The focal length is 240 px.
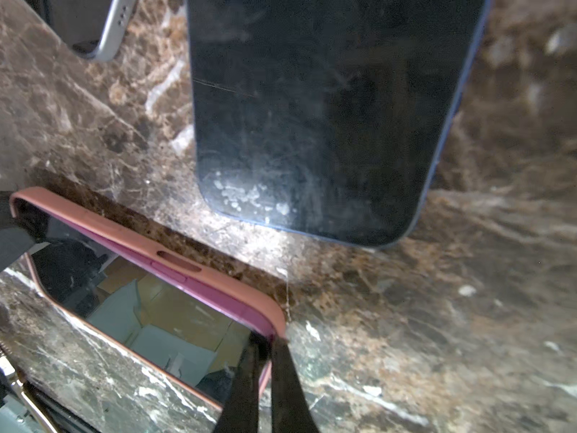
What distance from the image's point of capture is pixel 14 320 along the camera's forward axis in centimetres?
18.8

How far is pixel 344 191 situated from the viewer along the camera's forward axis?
72 mm

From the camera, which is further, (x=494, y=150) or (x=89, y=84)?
(x=89, y=84)

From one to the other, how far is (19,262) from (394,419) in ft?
0.79

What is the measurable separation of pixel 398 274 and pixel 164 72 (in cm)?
10.3

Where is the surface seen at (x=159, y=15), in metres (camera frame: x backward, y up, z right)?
(-0.073, 0.060, -0.042)

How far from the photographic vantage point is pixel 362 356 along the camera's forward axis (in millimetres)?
103

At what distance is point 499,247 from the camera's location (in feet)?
0.25

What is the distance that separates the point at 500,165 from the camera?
6.8cm

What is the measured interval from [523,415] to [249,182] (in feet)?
0.41

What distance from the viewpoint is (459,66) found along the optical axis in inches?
2.20

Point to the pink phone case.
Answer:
(128, 234)

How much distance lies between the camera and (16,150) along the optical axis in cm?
11.1

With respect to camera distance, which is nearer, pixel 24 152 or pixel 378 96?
pixel 378 96

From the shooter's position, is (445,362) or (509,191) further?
(445,362)

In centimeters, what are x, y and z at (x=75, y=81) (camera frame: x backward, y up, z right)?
(-8.9, 5.1, -8.6)

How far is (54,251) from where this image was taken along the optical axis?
0.12m

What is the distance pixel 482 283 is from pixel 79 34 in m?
0.15
